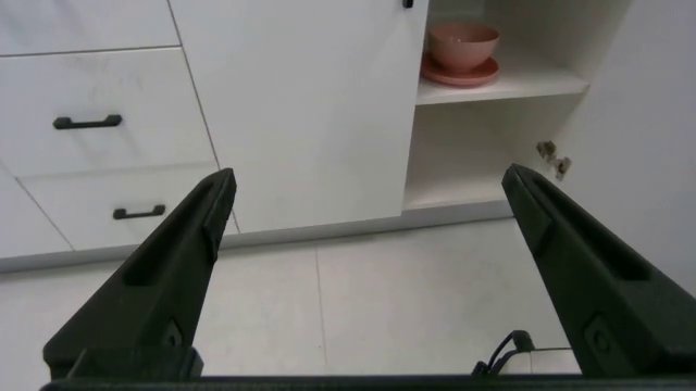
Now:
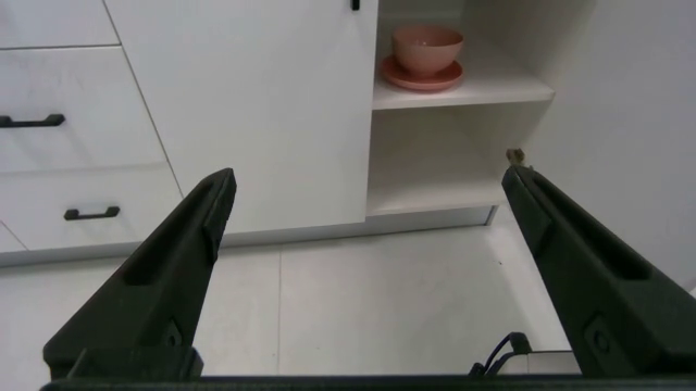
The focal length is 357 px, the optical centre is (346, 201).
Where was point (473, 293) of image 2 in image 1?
[509, 284]
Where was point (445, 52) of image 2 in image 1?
[481, 48]
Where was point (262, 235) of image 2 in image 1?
[299, 231]
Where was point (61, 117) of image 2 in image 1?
[119, 118]
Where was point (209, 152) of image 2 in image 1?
[257, 149]
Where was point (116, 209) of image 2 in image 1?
[163, 207]
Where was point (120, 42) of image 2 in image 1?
[180, 43]
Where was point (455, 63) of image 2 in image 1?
[490, 59]
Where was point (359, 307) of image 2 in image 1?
[399, 300]
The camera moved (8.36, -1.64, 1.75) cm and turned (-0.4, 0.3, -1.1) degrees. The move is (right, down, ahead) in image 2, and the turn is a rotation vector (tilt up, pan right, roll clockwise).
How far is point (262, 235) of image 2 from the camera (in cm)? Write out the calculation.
Same point in image 1: (299, 231)
Lens distortion: small
With the camera's turn undone = (299, 231) rotated by (0.4, -0.3, 1.1) degrees = (297, 228)
Parallax in x = 297 − 262 = 35 px
Pixels from centre = 297 − 346 = -49 px
Depth = (focal length × move right − pixels from centre × move ahead) ÷ parallax = (357 × 8.36 − (-49) × 1.75) ÷ 35 = (2984.52 − (-85.75)) ÷ 35 = 3070.27 ÷ 35 = 87.7 cm
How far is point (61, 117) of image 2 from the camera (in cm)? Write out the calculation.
Same point in image 1: (119, 118)
Lens distortion: small
With the camera's turn undone = (119, 118) rotated by (0.4, -0.3, 1.1) degrees = (118, 111)
Parallax in x = 118 − 61 = 57 px
Pixels from centre = 118 − 346 = -228 px
Depth = (focal length × move right − pixels from centre × move ahead) ÷ parallax = (357 × 8.36 − (-228) × 1.75) ÷ 57 = (2984.52 − (-399)) ÷ 57 = 3383.52 ÷ 57 = 59.4 cm
